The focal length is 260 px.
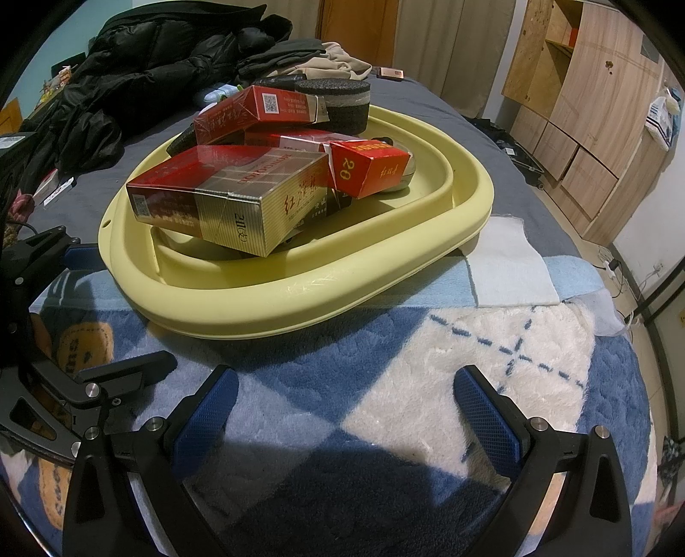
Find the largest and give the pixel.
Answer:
[231, 197]

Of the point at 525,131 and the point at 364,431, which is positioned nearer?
the point at 364,431

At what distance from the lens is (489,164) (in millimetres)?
235

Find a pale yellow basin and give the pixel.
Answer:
(385, 274)

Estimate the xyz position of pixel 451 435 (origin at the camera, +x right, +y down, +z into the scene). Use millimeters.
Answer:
(42, 56, 89)

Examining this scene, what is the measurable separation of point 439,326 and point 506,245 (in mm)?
88

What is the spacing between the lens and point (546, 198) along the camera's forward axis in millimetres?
1307

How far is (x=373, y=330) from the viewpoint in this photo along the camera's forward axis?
0.369 ft

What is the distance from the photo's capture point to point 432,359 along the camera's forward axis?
0.106m

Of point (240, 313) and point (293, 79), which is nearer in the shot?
point (240, 313)

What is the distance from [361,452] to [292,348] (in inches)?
1.98

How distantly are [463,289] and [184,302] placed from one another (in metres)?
0.123

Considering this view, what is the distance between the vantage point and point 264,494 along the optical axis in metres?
0.074

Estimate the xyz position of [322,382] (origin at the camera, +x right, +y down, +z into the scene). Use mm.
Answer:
(-9, 35, 99)

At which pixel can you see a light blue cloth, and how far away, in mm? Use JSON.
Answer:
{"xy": [510, 270], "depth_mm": 138}

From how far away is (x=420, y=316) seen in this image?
11.7cm

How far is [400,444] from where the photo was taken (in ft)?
0.287

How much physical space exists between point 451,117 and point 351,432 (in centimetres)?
44.3

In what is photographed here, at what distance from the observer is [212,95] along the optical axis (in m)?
0.318

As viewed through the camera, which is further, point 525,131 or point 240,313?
point 525,131
